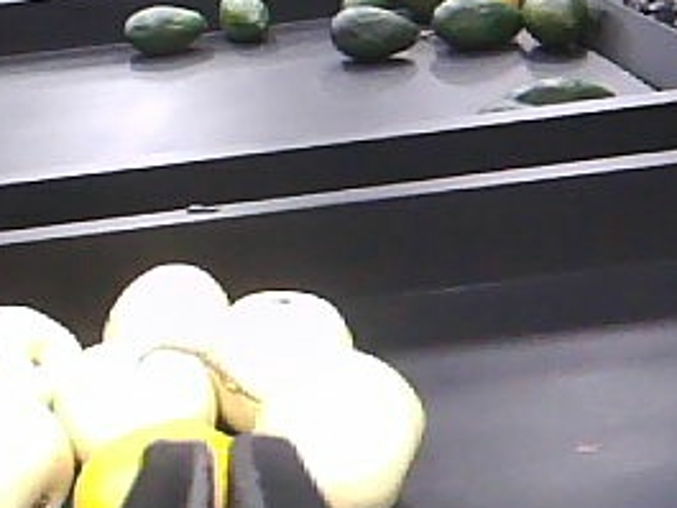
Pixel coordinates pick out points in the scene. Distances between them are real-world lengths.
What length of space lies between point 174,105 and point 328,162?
0.415 m

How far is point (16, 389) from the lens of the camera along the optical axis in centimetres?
61.8

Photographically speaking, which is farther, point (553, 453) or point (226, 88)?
point (226, 88)

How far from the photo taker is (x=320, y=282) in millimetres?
838

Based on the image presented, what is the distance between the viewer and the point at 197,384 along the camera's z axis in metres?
0.641

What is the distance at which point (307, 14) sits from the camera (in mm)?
1592

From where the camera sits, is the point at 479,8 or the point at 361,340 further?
the point at 479,8

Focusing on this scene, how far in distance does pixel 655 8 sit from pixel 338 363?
93.0 centimetres

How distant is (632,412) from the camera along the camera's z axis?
690mm

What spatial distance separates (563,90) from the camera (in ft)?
3.512

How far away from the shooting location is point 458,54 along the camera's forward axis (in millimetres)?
1388

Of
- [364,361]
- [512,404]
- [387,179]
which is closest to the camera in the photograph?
[364,361]

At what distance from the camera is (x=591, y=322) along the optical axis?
78.7cm

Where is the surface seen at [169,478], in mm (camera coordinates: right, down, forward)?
(-14, 19, 106)

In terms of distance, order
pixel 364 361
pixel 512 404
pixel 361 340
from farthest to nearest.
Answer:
pixel 361 340 > pixel 512 404 > pixel 364 361

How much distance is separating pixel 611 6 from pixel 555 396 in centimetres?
71.4

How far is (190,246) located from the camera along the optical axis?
2.679 ft

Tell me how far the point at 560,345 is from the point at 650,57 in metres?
0.556

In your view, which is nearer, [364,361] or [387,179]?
[364,361]

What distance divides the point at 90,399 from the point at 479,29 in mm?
857

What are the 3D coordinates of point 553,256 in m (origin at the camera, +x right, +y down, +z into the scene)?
(0.139, 0.001, 0.850)

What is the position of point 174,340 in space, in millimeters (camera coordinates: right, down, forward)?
(-88, 47, 672)

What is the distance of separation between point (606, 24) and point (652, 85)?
0.133m
